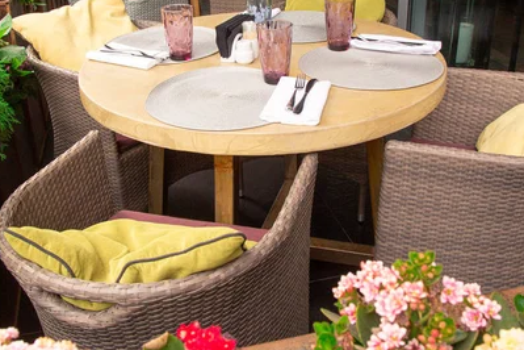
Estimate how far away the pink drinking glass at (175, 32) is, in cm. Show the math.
Endpoints: (176, 3), (178, 61)
Actual size ≈ 17.2 cm
Size in pixels = sqrt((178 - 176)^2 + (61 - 3)^2) = 58 px
Focal length ≈ 630 px
Depth = focal length * actual size / size in pixels = 630 * 17.2 / 58 = 186.8 cm
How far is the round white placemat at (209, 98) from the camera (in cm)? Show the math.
Endpoints: (147, 97), (271, 96)
Actual size ≈ 31.3 cm
Size in pixels = sqrt((271 - 147)^2 + (97 - 96)^2) = 124 px
Depth = focal length * actual size / size in pixels = 630 * 31.3 / 124 = 159.0 cm
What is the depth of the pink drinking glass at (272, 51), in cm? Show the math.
Endpoints: (274, 19), (274, 84)
Actual size ≈ 17.1 cm
Size in pixels = 84 - 19 = 65 px
Depth = focal length * actual size / size in pixels = 630 * 17.1 / 65 = 165.7 cm
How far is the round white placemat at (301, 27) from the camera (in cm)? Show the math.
Endpoints: (274, 17), (324, 17)
Actual size ≈ 17.8 cm
Size in pixels = 324 - 274 = 50 px
Depth = focal length * actual size / size in pixels = 630 * 17.8 / 50 = 224.3 cm
